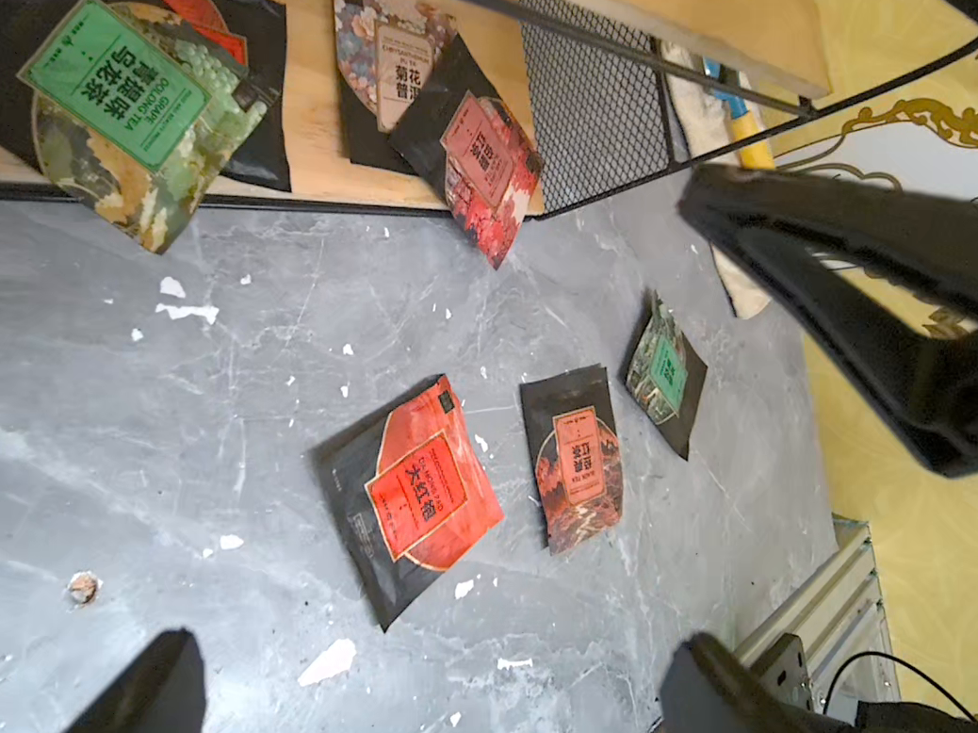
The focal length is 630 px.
By how much should the gripper move forward to bring its tips level with the green-labelled sachet at (121, 93)? Roughly is fine.
Approximately 16 cm
Where does the green-labelled sachet at (121, 93) sit laterally compared with the fingertips? Roughly is fine.
Left by 10 cm
Report the green-labelled sachet at (121, 93)'s offset above or below the gripper's aim line in the end effector's frame. Roughly is fine.
Up by 5 cm
